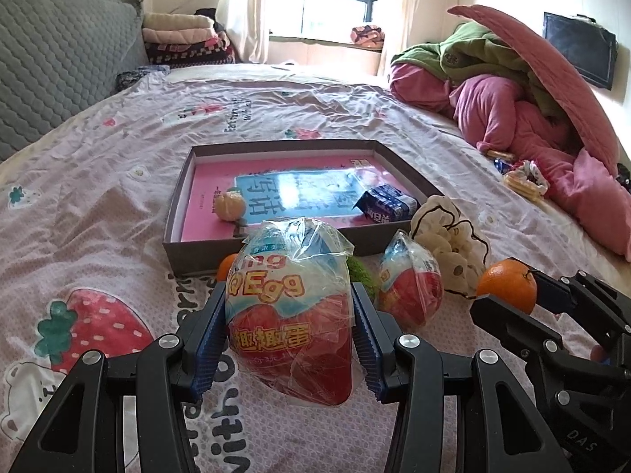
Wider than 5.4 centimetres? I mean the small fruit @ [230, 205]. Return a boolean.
False
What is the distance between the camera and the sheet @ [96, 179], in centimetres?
The sheet @ [96, 179] sits about 32.3 centimetres away.
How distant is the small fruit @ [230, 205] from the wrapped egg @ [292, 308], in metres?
Just about 0.202 metres.
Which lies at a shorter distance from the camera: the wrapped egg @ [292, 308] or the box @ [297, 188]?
The wrapped egg is nearer.
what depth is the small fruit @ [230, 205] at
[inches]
It's about 10.7 inches away.
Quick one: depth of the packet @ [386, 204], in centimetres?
Roughly 27.3 centimetres from the viewpoint.
